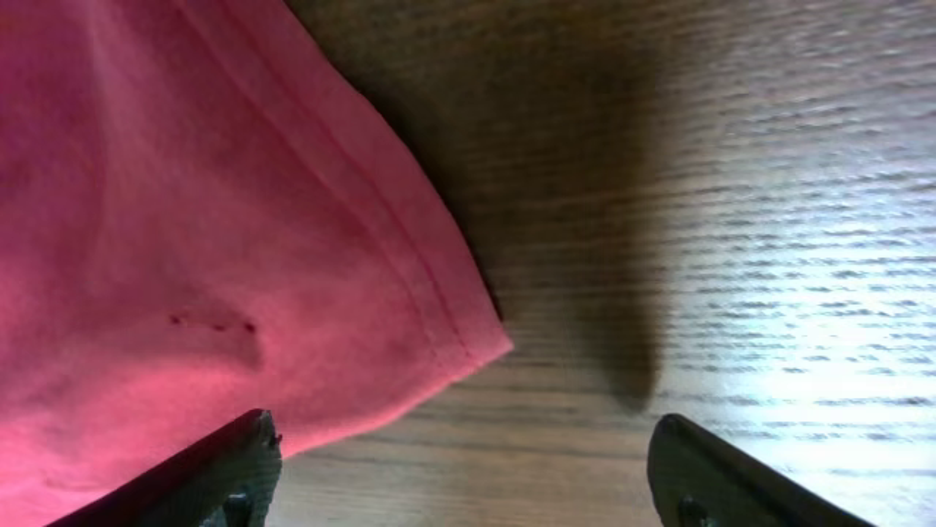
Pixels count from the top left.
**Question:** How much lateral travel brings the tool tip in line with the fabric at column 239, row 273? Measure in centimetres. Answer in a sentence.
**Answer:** Centering the tool tip on the fabric at column 239, row 273 calls for a sideways translation of 4.6 centimetres to the left.

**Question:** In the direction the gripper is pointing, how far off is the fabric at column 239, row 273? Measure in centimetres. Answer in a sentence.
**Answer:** The gripper's remaining advance to be level with the fabric at column 239, row 273 is 1.5 centimetres.

